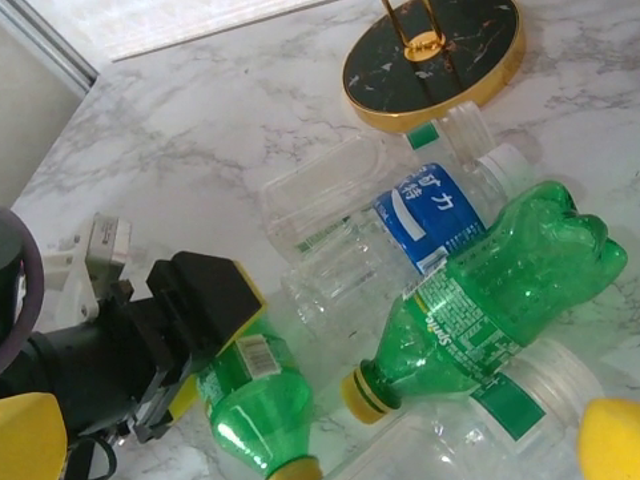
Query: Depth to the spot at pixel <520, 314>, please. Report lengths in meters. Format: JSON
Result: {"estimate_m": 0.251}
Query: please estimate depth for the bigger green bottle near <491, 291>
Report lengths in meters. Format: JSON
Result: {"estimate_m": 0.252}
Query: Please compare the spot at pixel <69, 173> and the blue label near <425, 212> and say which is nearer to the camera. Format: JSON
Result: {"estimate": "blue label near <425, 212>"}
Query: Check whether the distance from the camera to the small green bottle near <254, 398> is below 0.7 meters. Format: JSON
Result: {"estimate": true}
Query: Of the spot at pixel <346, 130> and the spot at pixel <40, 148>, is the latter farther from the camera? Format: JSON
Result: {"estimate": true}
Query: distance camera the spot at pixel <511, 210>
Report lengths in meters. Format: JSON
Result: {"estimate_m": 0.262}
